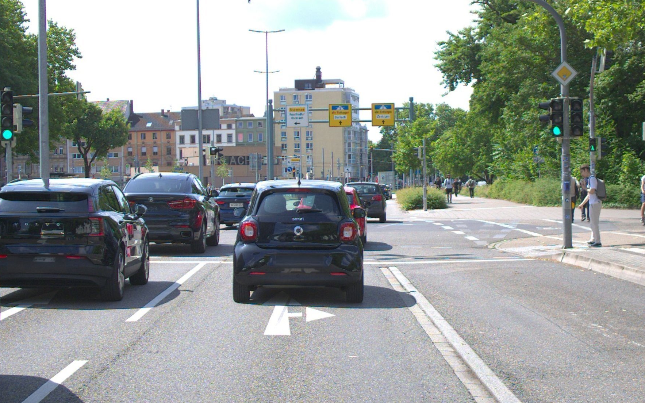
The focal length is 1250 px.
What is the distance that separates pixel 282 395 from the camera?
861cm

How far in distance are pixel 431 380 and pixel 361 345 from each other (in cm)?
224

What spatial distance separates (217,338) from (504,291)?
5.80 m

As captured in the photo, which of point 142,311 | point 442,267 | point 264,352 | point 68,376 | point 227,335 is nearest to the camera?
point 68,376

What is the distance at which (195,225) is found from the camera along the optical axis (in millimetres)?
25304

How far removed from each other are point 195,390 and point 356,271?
245 inches

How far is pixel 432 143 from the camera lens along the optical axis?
73.7m

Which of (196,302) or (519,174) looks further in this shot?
(519,174)

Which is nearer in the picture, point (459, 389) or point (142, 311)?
point (459, 389)

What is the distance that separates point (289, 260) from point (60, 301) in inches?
113

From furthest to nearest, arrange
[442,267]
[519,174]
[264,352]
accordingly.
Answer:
[519,174] → [442,267] → [264,352]

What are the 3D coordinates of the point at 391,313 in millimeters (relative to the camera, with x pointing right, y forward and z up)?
(782, 14139, -1262)

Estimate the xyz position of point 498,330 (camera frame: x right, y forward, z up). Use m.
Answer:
(1.71, 12.19, -1.25)

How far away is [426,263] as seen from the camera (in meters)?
22.8

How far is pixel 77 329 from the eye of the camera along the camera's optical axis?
1231cm

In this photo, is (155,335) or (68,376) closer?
(68,376)

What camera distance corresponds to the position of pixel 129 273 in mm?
15330

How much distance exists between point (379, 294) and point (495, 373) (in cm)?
689

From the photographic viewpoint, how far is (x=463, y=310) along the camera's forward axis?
14.2 meters

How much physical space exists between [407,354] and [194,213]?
593 inches

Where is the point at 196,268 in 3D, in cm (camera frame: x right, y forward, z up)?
(-210, 2073, -111)

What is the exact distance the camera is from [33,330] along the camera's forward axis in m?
12.3

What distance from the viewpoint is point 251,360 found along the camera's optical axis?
33.7ft
